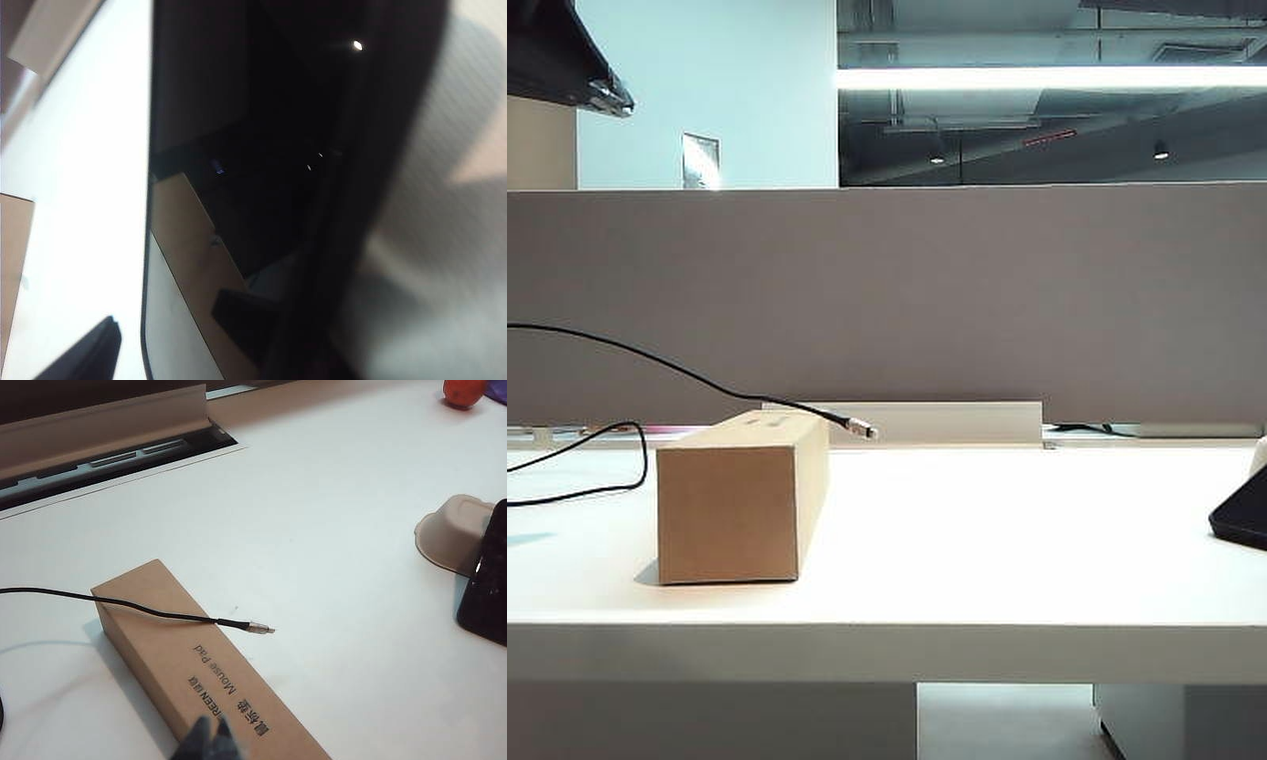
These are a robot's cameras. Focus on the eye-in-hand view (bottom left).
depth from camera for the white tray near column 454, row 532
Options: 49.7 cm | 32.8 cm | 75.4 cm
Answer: 49.7 cm
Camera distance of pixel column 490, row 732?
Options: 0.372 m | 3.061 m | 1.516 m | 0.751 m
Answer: 0.372 m
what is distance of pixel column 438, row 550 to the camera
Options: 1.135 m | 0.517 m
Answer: 0.517 m
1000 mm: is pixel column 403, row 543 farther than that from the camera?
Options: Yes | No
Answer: No
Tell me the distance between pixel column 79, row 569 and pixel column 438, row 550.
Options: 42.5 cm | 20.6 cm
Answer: 42.5 cm
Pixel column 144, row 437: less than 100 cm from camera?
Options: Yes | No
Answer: Yes
